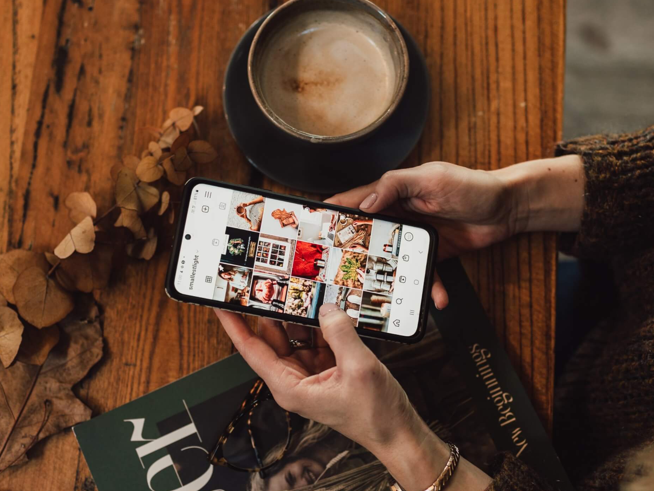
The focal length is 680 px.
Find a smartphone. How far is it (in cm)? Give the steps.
Location: (300, 260)
Edges: (177, 236), (430, 284)
Span in the image = sqrt((430 - 177)^2 + (284 - 236)^2) = 258 px
Actual span ≈ 16.3 cm
Depth = focal length * actual span / span in the image = 680 * 16.3 / 258 = 43.0 cm
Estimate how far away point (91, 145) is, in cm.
47.5
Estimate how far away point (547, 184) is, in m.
0.471
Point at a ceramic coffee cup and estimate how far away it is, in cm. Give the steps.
Location: (328, 64)
Edges: (263, 112), (391, 19)
Span in the image = sqrt((391 - 263)^2 + (112 - 19)^2) = 158 px
Actual span ≈ 10.2 cm
Depth = focal length * actual span / span in the image = 680 * 10.2 / 158 = 43.9 cm
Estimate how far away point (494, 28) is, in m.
0.490
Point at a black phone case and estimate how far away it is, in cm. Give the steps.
Location: (284, 316)
Edges: (174, 240), (430, 287)
Span in the image = sqrt((430 - 174)^2 + (287 - 240)^2) = 260 px
Actual span ≈ 16.2 cm
Depth = focal length * actual span / span in the image = 680 * 16.2 / 260 = 42.4 cm
